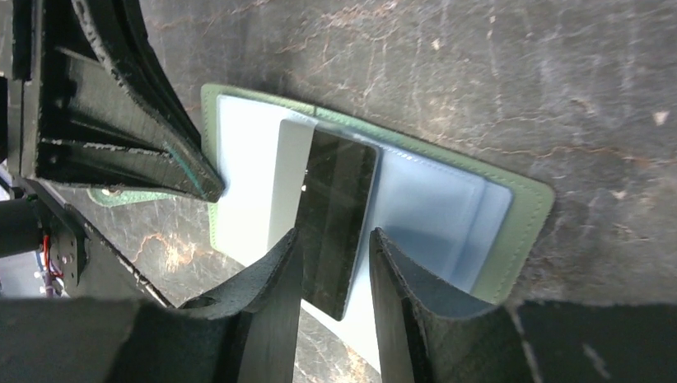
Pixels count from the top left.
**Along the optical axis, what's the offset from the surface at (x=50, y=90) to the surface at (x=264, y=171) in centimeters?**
4cm.

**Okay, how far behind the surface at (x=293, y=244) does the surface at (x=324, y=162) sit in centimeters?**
3cm.

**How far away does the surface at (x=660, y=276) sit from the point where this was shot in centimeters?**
10cm.

